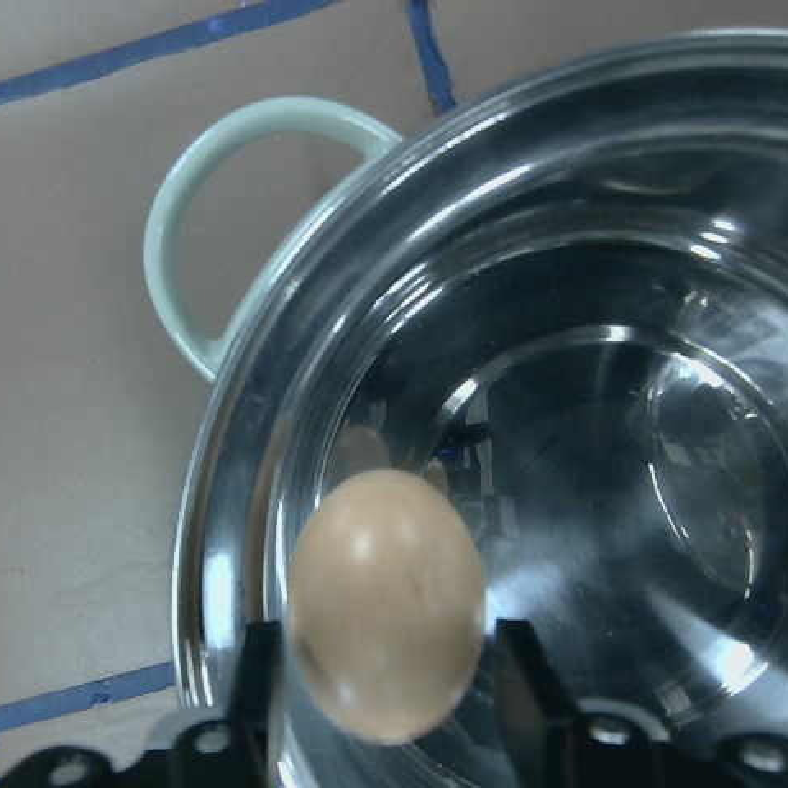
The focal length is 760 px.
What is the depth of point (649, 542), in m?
0.25
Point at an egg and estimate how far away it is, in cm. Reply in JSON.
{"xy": [383, 627], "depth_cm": 14.5}
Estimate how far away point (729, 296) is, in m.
0.23
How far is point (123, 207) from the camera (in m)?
0.30
